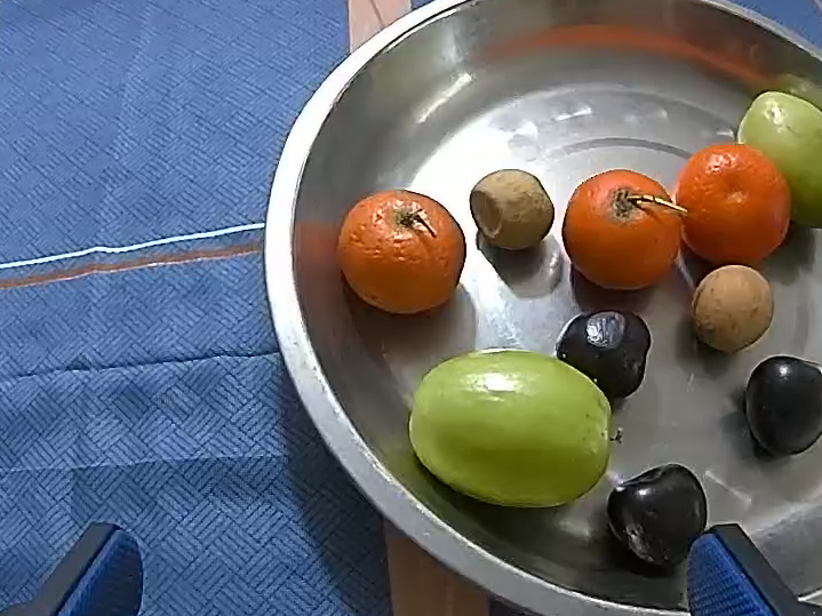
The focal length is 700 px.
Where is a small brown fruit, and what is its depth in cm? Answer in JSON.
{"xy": [733, 306], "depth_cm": 18.8}
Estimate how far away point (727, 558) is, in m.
0.094
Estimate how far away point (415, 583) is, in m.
0.176
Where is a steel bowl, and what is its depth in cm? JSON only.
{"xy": [568, 79], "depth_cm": 24.9}
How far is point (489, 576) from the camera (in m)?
0.146
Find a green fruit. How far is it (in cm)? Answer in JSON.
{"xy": [504, 425], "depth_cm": 16.2}
